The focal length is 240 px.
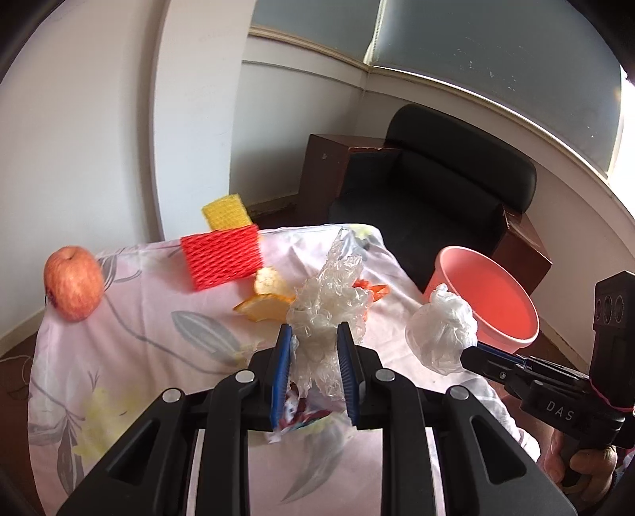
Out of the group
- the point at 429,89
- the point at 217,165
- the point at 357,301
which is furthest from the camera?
the point at 429,89

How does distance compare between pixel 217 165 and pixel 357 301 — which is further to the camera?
pixel 217 165

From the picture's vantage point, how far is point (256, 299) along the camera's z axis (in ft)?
0.723

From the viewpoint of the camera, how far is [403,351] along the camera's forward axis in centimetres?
24.8

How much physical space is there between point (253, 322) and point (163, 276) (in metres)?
0.128

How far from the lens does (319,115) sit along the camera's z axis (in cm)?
117.6

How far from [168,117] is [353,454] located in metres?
0.807

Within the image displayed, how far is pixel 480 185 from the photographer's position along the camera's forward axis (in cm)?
88.3

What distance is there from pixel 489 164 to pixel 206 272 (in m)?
1.184

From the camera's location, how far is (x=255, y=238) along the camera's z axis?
0.918 ft

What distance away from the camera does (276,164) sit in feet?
3.934

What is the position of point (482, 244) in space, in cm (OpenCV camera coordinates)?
(67.8, -10.1, 82.5)

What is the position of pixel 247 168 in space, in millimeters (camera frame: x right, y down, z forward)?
(-337, -491, 1091)

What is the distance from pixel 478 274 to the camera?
1.326ft

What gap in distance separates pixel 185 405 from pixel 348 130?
1680mm

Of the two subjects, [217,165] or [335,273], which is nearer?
[335,273]

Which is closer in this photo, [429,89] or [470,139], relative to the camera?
[470,139]

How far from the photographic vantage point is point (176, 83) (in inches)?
17.42

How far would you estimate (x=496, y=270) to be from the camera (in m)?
0.384

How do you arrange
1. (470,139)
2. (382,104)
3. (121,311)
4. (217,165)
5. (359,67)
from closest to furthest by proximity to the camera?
(121,311)
(217,165)
(470,139)
(359,67)
(382,104)

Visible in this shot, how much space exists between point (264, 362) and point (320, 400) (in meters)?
0.091

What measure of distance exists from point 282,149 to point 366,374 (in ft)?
4.223

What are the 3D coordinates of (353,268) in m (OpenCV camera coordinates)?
(0.024, -0.001, 0.155)
